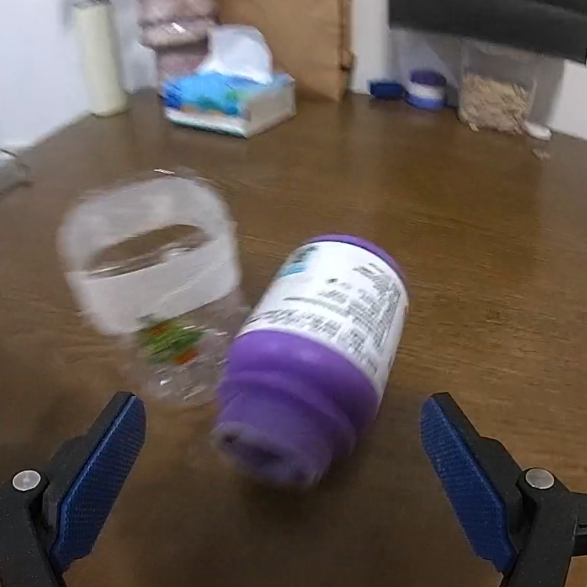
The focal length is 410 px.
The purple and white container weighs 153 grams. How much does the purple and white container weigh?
153 grams
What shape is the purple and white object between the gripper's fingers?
It is roughly cylindrical, with a narrower neck at one end.
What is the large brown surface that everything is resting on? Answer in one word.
Table
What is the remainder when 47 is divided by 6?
The remainder is 5.
How far does the thing seen at (316, 358) lie from the point of view of this shot, in inches? Roughly is fine. Number only.
5
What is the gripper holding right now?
The gripper isn't holding anything.
